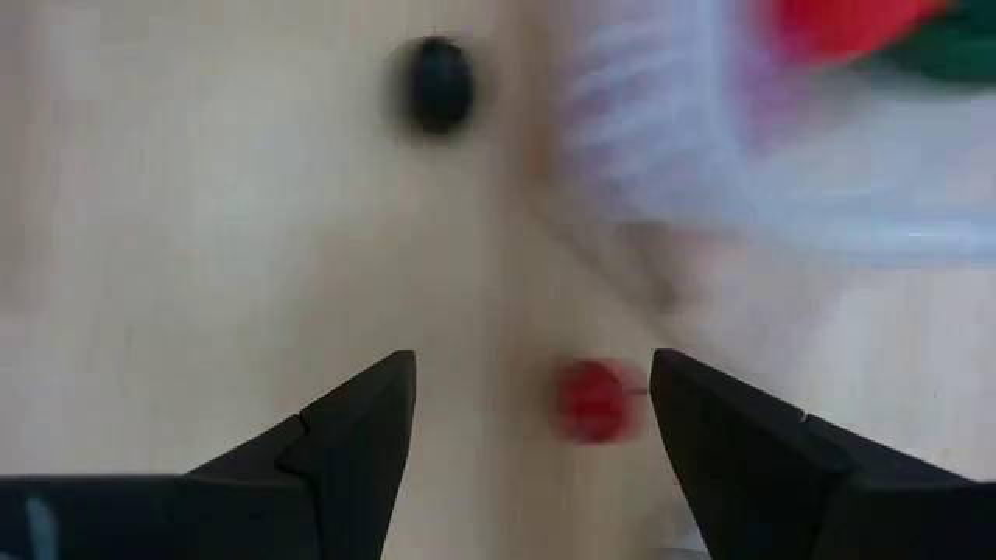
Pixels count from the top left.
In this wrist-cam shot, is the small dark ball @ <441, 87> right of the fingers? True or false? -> false
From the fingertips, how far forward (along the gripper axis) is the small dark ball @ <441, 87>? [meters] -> 0.026 m from the fingertips.
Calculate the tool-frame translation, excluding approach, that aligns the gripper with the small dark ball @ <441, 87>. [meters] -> The gripper should go 0.023 m to the left and 0.057 m up.
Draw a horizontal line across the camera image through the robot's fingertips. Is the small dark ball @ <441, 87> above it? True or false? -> True.
